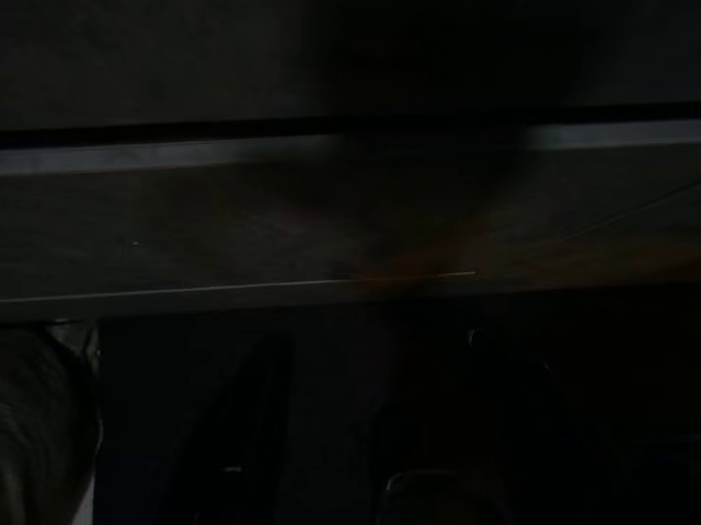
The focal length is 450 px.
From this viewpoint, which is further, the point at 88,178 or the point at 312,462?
the point at 312,462

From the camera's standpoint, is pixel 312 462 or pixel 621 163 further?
pixel 312 462

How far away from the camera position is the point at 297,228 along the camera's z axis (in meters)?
0.177

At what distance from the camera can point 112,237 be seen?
6.54 inches

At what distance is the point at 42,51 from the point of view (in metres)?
0.075

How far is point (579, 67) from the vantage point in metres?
0.088

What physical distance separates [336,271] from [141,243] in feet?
0.371

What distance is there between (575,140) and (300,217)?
0.093 m

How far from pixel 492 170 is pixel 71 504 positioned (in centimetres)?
72.5

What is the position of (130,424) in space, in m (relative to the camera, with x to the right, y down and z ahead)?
(-0.341, 0.244, 0.647)

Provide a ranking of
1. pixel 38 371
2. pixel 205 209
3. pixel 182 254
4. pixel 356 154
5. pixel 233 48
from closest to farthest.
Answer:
pixel 233 48 → pixel 356 154 → pixel 205 209 → pixel 182 254 → pixel 38 371

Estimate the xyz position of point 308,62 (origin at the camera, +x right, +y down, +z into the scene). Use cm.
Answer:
(-1.0, -3.6, 8.1)

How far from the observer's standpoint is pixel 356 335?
2.195 feet

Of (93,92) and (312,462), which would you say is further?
(312,462)

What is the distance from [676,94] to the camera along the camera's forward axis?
0.101 m

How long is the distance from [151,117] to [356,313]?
1.935 feet

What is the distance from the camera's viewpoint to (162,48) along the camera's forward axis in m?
0.075

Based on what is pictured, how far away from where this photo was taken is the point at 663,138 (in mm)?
117

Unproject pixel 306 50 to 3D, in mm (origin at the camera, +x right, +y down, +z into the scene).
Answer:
(-10, -37, 78)

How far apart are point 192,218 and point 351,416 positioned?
0.557 m

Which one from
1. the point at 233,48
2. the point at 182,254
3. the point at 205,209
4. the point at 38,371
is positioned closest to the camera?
the point at 233,48

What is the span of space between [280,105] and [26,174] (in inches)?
2.76

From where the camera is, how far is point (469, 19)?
7.3cm
